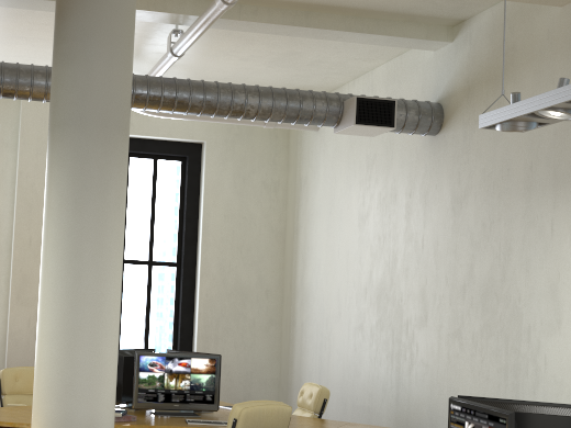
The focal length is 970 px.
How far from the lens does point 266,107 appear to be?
354 inches

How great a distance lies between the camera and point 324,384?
1171 cm

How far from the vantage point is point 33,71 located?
27.1 ft

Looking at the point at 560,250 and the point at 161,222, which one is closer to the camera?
the point at 560,250

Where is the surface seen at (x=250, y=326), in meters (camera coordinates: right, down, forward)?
(-0.47, 1.50, 13.05)

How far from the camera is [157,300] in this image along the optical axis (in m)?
21.0

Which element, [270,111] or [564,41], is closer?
[564,41]

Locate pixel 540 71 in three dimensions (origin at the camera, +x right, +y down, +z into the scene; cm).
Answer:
(195, -111, 819)

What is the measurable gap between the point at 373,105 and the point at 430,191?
1.14 m

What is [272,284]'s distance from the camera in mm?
13215

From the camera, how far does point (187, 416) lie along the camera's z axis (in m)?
8.52

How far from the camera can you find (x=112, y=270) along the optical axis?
5904mm

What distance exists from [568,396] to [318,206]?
5222 millimetres

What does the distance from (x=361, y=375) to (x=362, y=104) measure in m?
3.21

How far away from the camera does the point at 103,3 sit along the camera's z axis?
5969 mm

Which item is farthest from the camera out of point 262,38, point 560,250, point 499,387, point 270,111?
point 262,38

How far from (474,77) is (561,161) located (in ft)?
5.11

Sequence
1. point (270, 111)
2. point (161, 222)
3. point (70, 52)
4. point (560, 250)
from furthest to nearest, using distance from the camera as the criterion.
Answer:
point (161, 222), point (270, 111), point (560, 250), point (70, 52)

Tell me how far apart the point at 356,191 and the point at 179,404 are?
3.71 m

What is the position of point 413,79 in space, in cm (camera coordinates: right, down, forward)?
(124, -134, 1020)

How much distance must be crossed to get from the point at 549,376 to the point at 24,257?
665 centimetres

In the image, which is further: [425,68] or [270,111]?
[425,68]

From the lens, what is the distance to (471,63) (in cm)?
919
